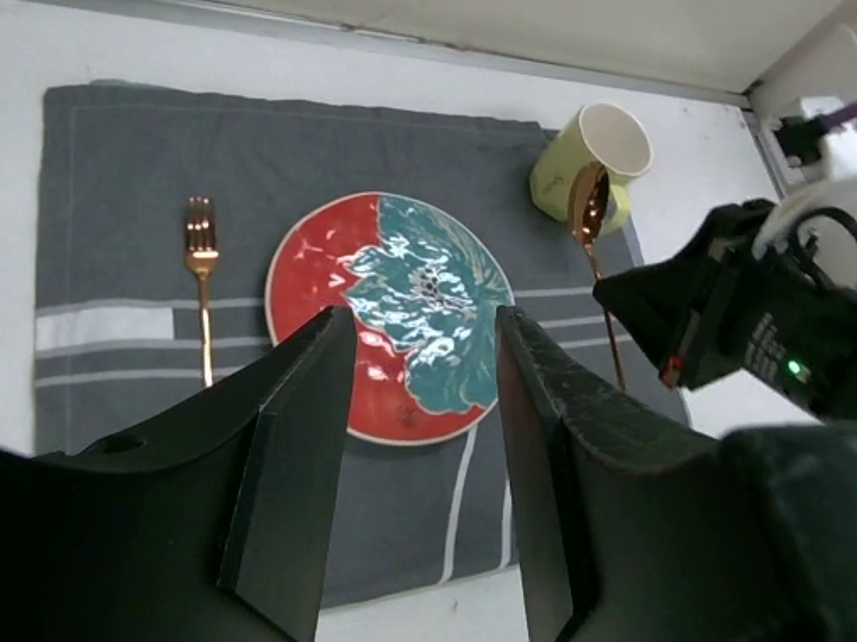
The placemat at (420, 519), left or right of the fingertips, and how much? I need it in cm. Answer in a sentence. Seen from the wrist camera, the placemat is offset from the fingertips by 1.3 cm to the left.
would 50 cm of forward travel leave the gripper short of the plate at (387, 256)
(yes/no) no
how far ahead along the gripper direction is the placemat
I need it in cm. Answer in a sentence. Depth-wise, along the approach, the placemat lies in front of the fingers by 6.9 cm.
Checking alignment with the plate: does the arm go left or right? Answer in a sentence. Relative to my fingers, the plate is on my left.
